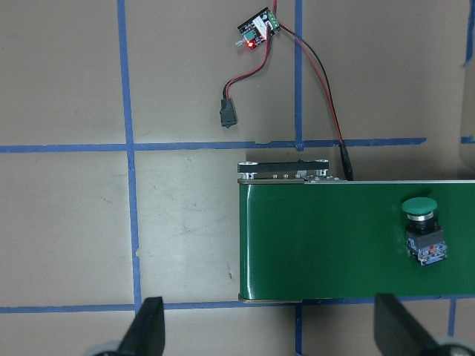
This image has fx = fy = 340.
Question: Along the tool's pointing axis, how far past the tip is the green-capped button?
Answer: about 0.263 m

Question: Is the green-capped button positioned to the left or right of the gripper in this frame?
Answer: right

